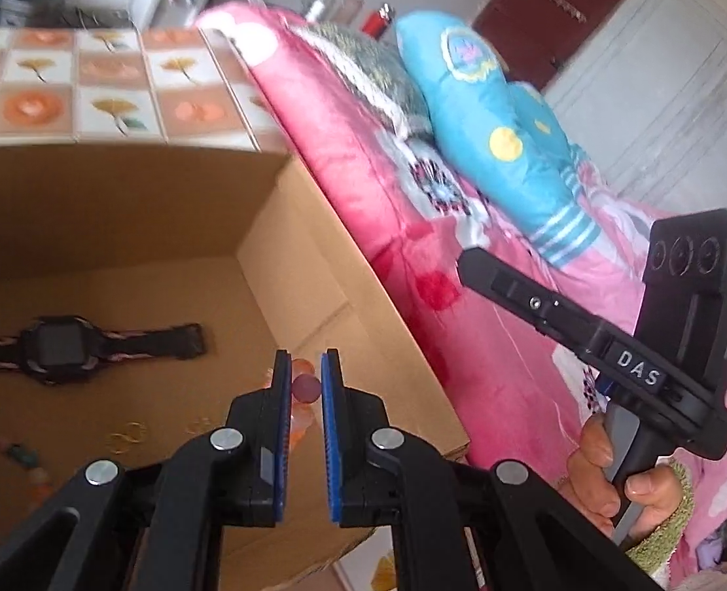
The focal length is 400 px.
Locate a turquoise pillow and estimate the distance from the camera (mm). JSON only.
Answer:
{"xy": [495, 123], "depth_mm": 609}

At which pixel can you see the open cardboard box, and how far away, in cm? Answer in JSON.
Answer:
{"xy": [356, 298], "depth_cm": 24.8}

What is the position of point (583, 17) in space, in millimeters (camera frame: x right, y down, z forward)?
(1619, -1841, 1998)

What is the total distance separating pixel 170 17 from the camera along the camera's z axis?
4.171 ft

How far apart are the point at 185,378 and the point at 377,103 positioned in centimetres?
49.2

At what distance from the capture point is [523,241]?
674mm

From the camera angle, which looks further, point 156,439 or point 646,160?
point 646,160

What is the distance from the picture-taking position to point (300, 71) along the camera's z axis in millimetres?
512

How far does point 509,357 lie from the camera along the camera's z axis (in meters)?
0.431

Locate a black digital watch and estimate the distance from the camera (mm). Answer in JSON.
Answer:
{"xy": [42, 349], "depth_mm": 179}

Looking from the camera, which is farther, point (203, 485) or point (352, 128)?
point (352, 128)

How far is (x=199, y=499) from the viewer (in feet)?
0.199

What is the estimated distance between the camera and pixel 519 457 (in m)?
0.363

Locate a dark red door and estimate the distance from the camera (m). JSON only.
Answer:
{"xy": [553, 1], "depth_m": 2.088}

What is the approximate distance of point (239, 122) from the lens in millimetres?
416

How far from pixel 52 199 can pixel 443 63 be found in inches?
26.16

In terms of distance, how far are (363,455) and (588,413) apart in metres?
0.547

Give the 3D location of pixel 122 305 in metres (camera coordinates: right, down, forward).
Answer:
(-0.165, 0.009, 0.242)

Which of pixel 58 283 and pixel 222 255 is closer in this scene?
pixel 58 283

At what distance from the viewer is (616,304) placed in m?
0.577

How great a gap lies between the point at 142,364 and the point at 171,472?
19.8 centimetres
